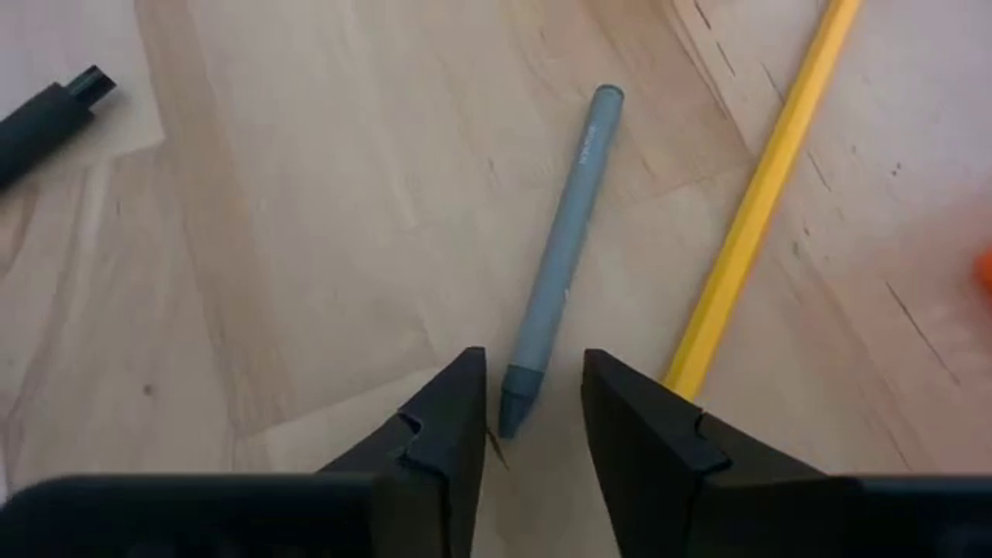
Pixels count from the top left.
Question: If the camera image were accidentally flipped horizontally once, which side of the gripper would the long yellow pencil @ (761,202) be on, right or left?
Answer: left

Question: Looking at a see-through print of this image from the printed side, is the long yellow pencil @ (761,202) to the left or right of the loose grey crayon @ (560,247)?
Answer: right

